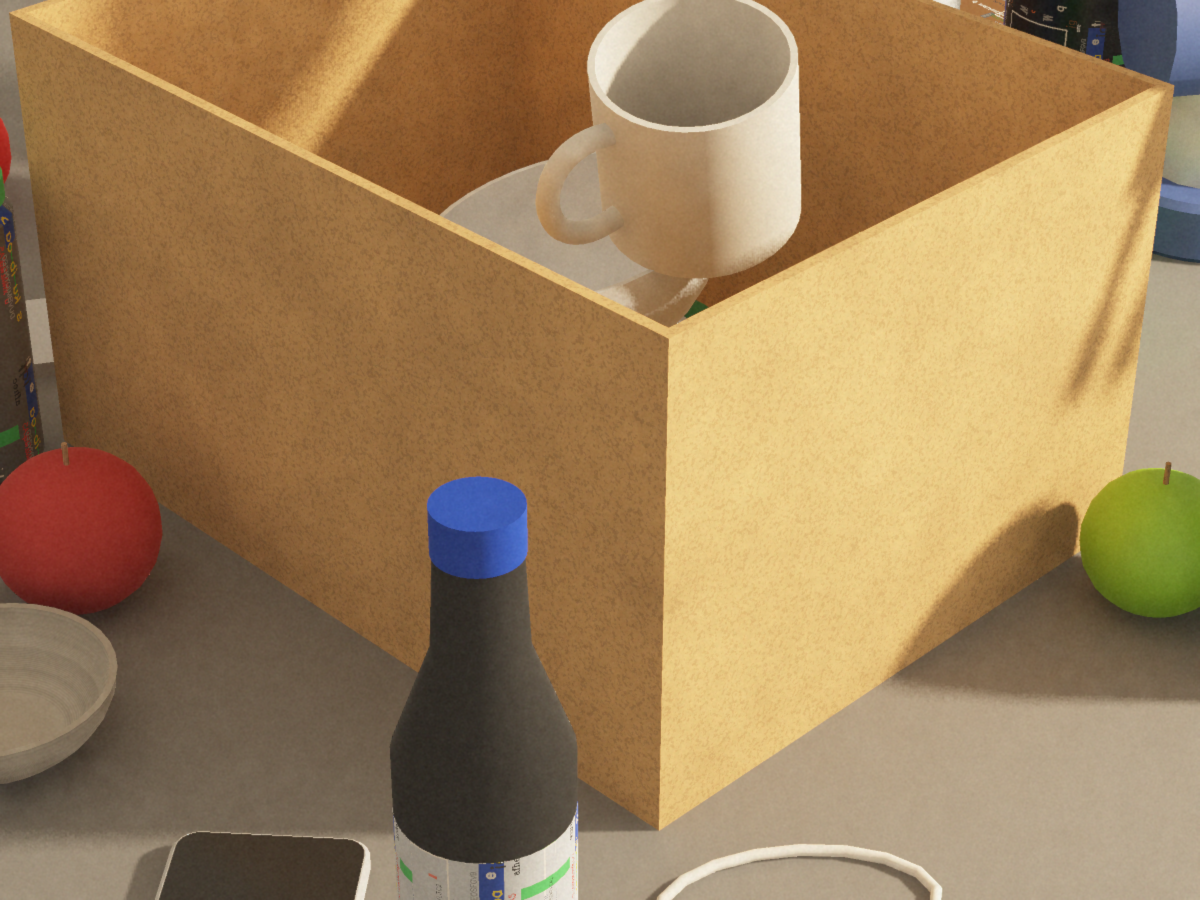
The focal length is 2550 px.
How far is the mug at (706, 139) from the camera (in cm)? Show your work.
Actual size: about 9.7 cm
Endpoints: (568, 139), (799, 139)
Size in pixels = 799 - 568 = 231 px
Distance from the camera = focal length * actual size / size in pixels = 2550 * 9.7 / 231 = 107.1 cm
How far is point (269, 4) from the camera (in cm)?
121.1
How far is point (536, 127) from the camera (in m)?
1.35
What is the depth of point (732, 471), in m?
0.93
